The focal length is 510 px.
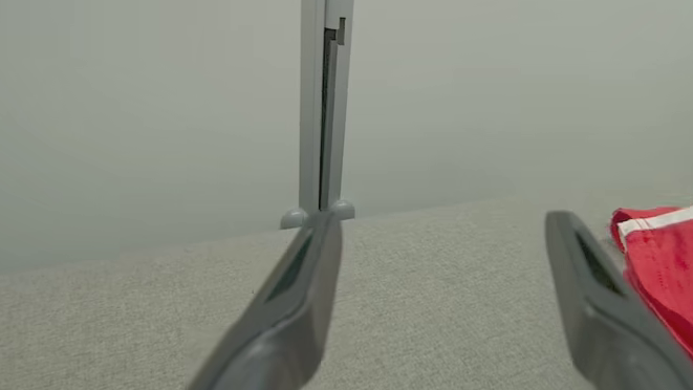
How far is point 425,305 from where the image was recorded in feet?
1.097

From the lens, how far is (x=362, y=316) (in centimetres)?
32.4

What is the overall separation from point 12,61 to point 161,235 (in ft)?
0.792

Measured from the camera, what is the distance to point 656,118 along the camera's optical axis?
97.0 cm

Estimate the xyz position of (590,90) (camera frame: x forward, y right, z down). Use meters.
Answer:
(0.872, 0.440, -0.192)

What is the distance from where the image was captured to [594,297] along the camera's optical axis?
0.245 feet

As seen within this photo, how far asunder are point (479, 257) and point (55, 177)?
1.558ft

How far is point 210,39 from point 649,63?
30.81 inches

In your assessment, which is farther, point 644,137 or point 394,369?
point 644,137

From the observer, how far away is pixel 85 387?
27.6 cm

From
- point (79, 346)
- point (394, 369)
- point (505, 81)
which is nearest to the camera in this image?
point (394, 369)

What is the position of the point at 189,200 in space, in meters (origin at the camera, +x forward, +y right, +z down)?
(0.690, -0.190, 0.006)

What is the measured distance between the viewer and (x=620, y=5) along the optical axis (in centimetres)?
81.4

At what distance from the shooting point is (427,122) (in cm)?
78.0

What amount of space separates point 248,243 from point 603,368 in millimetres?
381

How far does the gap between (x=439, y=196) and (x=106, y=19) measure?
51.3 centimetres

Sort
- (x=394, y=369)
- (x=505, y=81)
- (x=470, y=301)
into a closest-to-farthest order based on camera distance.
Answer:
1. (x=394, y=369)
2. (x=470, y=301)
3. (x=505, y=81)

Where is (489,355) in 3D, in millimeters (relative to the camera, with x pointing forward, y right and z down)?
(289, 81, 93)

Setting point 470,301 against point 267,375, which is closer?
point 267,375

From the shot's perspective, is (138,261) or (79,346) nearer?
(79,346)

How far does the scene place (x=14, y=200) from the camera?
61.8 cm

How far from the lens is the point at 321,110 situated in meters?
0.712

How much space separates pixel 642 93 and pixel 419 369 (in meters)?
0.890
